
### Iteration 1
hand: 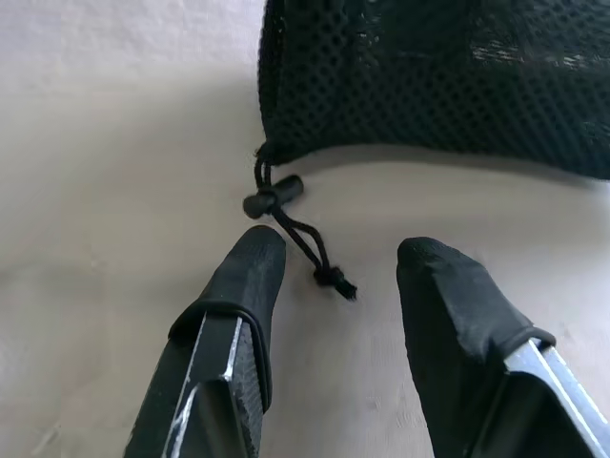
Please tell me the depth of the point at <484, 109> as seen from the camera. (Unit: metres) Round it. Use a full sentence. The point at <484, 109> is at a depth of 0.13 m.

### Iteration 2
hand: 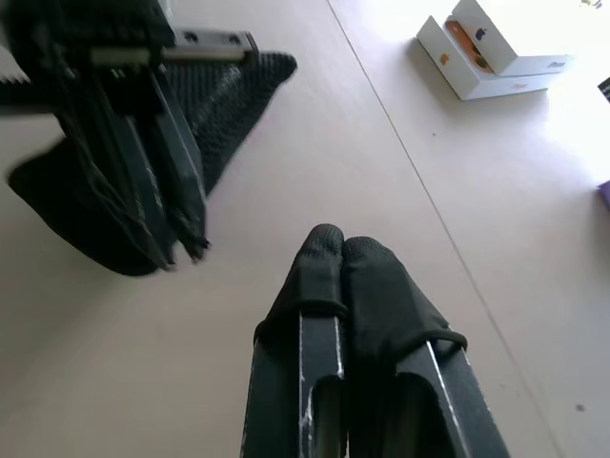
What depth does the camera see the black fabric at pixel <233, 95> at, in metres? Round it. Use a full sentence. The range from the camera to the black fabric at pixel <233, 95> is 0.24 m.
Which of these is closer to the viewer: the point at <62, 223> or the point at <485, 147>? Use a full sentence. In the depth comparison of the point at <62, 223> and the point at <485, 147>, the closer one is the point at <62, 223>.
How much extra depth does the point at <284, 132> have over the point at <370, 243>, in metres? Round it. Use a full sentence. The front-to-back separation from the point at <370, 243> back to the point at <284, 132> is 0.18 m.
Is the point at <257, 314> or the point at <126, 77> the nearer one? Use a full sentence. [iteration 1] From the camera's viewpoint, the closer of the point at <257, 314> and the point at <126, 77> is the point at <257, 314>.
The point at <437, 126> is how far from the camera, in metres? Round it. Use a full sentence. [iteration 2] The depth at the point at <437, 126> is 0.35 m.
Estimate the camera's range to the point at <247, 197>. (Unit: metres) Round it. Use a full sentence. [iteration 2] The point at <247, 197> lies at roughly 0.23 m from the camera.
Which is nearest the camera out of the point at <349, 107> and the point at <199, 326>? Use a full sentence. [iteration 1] Of the point at <349, 107> and the point at <199, 326>, the camera is closer to the point at <199, 326>.
